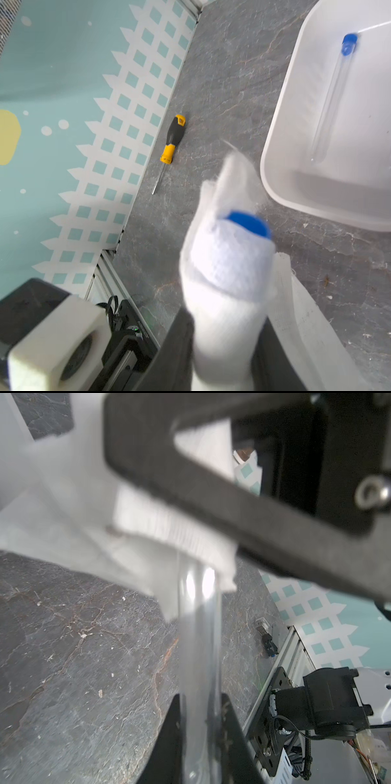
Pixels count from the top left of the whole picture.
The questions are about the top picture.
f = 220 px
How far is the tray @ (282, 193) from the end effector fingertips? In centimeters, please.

My estimate: 16cm.

